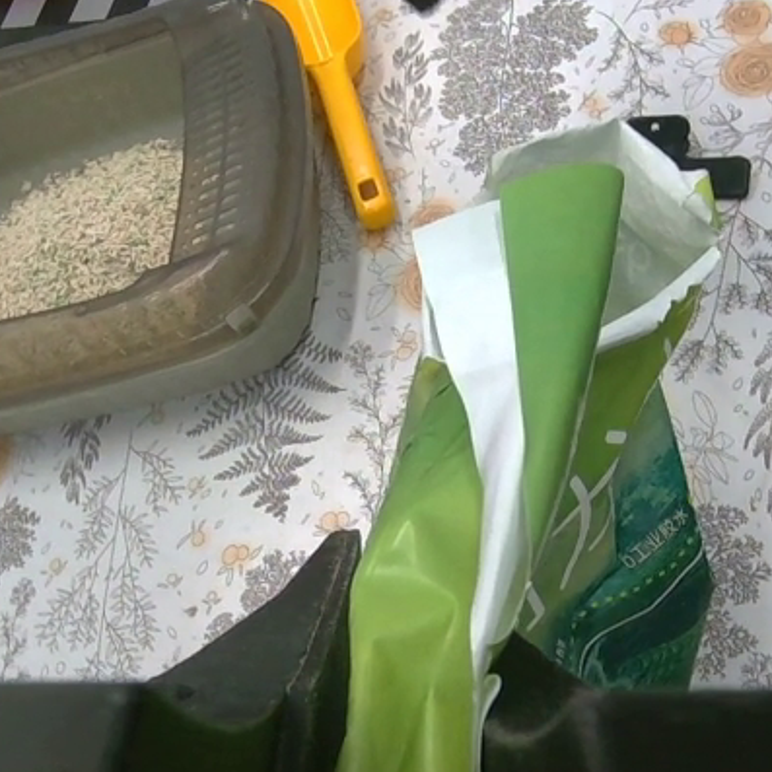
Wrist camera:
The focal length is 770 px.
Q1. Must the end effector translate rightward to align with the bag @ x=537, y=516? Format: JSON
A1. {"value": true}

Q2. Which way, and how far, should the hand shift sideways to be centered on the yellow scoop (cm)? Format: JSON Count right as positive.
A2. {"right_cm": -4.3}

Q3. If you want to line up with the litter box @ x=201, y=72, is it a left or a right move? Format: JSON
A3. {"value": "left"}

Q4. Moving forward 70cm along where it's aimed, does the hand stay short of the yellow scoop? Format: JSON
A4. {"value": false}

Q5. Looking at this photo, what's the depth of the bag (cm)? Format: JSON
A5. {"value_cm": 8.8}

Q6. In the direction the fingers point, how far is the litter box ahead of the jaws (cm)? Format: JSON
A6. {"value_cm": 38.9}

